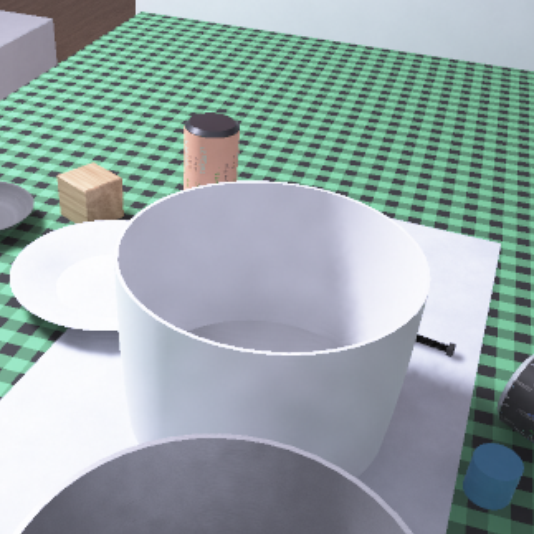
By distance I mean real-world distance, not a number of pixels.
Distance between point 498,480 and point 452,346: 0.168 metres
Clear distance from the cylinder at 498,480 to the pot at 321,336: 0.062 metres
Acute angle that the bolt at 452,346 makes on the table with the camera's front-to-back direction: 66°
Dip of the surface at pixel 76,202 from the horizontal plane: 90°
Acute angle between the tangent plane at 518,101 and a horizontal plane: 0°
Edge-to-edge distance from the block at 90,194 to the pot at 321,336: 0.201 metres
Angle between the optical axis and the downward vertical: 57°
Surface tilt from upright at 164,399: 2°
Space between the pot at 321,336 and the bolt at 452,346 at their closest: 0.057 metres
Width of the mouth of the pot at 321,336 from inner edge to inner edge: 0.211 metres
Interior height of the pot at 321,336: 0.137 metres
